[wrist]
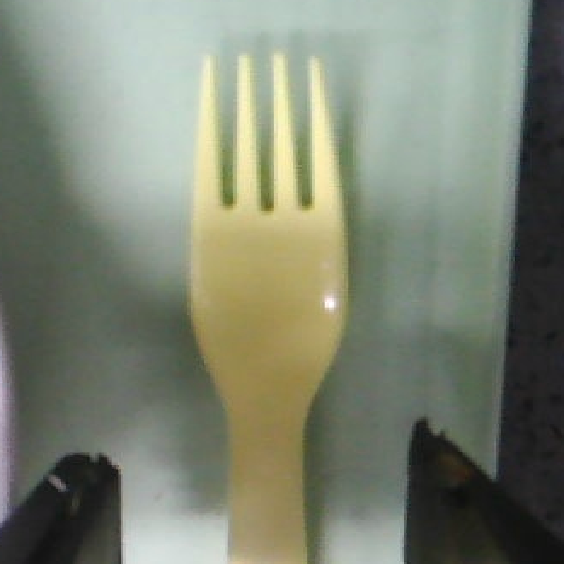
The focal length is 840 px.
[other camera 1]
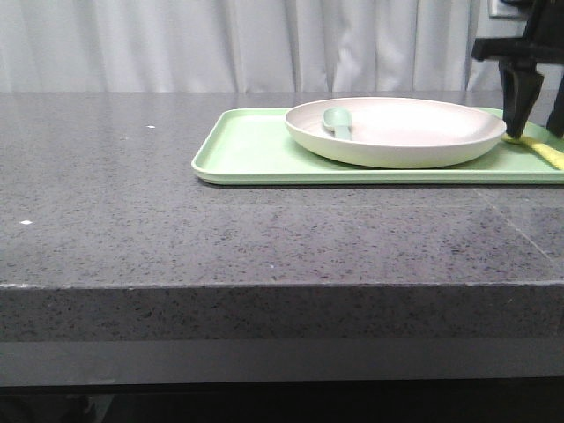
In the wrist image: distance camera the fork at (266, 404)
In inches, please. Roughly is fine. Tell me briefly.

6 inches.

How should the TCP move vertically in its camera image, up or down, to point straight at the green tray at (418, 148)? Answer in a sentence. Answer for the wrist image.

The answer is up.

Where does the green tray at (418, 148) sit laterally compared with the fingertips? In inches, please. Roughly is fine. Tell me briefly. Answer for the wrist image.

Around 1 inch to the right.

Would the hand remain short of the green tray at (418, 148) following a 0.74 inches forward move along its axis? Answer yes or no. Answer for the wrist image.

yes

